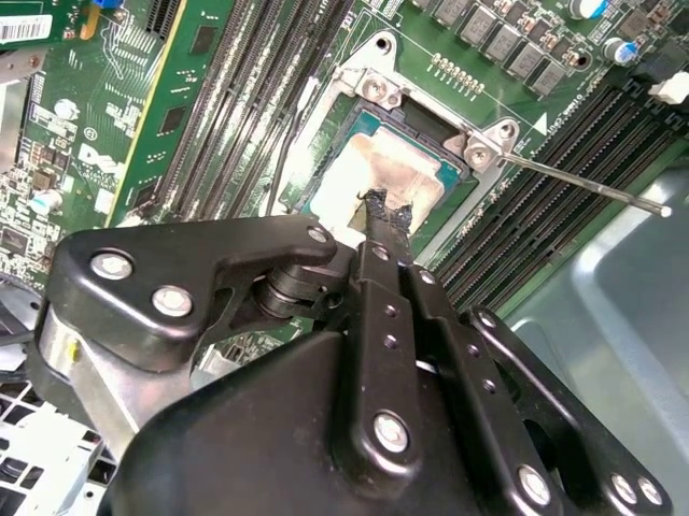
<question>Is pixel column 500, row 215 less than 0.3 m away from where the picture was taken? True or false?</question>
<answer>true</answer>
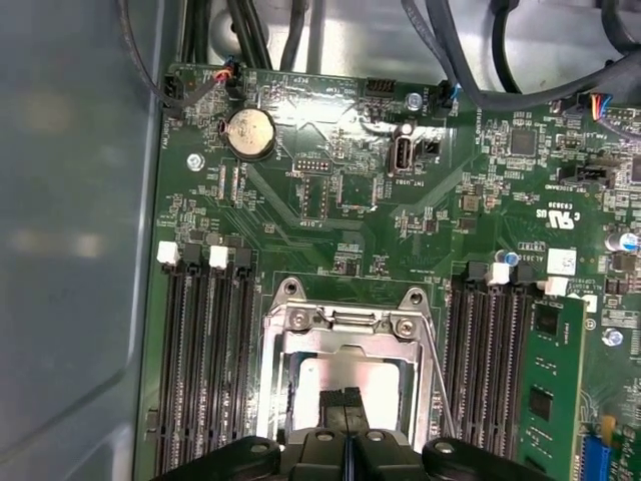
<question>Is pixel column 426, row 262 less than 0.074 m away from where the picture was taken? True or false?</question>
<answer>false</answer>
